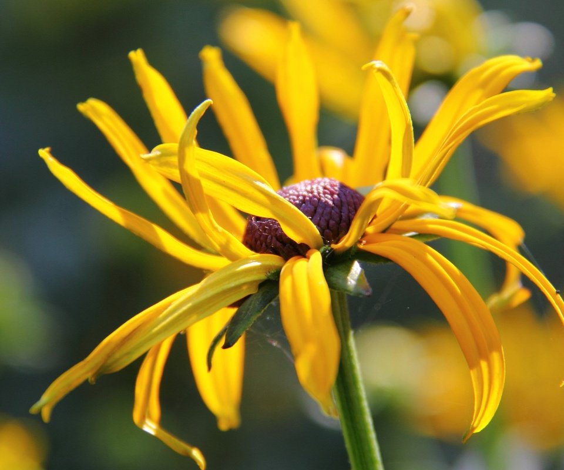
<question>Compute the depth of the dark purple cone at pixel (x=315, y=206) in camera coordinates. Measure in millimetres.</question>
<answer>165 mm</answer>
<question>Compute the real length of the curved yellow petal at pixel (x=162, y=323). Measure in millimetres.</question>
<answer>32 mm</answer>
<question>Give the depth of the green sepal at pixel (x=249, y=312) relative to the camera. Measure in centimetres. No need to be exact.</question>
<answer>15 cm</answer>
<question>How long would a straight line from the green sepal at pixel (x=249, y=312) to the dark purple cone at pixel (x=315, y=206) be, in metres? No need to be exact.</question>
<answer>0.02 m</answer>
